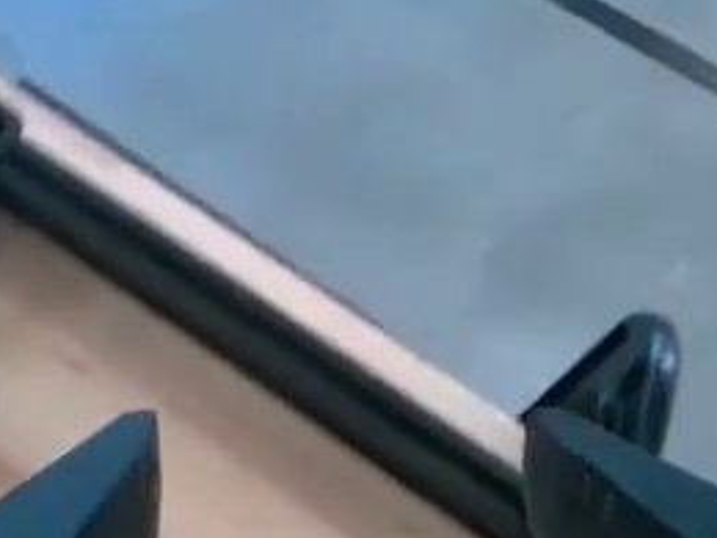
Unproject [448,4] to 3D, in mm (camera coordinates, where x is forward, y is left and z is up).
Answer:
(1760, -168, 509)

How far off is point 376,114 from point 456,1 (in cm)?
34.7

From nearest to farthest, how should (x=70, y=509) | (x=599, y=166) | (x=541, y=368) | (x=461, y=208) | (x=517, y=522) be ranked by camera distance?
1. (x=70, y=509)
2. (x=517, y=522)
3. (x=541, y=368)
4. (x=461, y=208)
5. (x=599, y=166)

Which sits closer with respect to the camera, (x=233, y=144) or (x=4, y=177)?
(x=4, y=177)

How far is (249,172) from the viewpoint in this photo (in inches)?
57.80

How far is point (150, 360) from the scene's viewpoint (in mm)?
301

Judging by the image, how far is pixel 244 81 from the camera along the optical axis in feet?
5.10

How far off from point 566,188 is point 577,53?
33.1 cm

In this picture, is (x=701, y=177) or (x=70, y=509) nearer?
(x=70, y=509)

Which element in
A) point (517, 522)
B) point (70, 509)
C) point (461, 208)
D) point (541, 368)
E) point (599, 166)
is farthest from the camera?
point (599, 166)

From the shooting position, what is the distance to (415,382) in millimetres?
304

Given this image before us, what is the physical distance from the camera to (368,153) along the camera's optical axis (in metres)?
1.54

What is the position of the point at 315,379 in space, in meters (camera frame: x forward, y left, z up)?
(0.292, 0.015, -0.036)

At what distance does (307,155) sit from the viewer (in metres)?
1.51

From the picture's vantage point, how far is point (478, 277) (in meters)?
1.46

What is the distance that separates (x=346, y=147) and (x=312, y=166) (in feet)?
0.24

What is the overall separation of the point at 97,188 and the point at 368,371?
11.3cm

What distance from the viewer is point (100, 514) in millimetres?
77

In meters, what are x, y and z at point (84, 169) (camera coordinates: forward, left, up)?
(0.310, 0.098, 0.035)

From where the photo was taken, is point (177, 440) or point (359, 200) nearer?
point (177, 440)

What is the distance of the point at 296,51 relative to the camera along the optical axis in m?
1.62

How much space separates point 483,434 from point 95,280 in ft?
0.47

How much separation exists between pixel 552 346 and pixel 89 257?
47.06 inches
